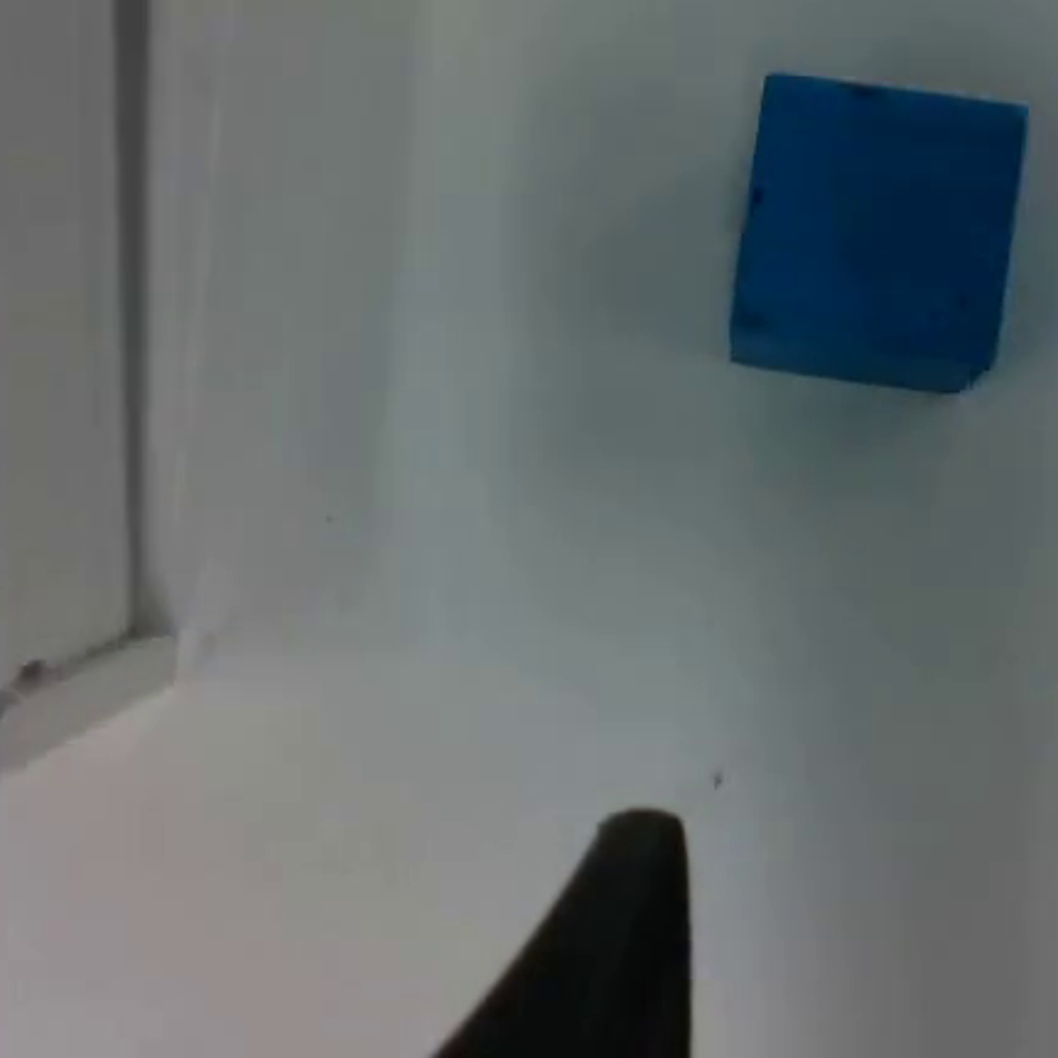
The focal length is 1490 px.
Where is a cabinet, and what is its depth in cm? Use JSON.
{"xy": [55, 371], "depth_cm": 28.3}
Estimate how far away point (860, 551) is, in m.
0.321
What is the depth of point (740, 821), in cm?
31.7
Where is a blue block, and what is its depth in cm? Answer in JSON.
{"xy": [877, 231], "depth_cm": 27.4}
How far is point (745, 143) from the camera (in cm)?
32.8
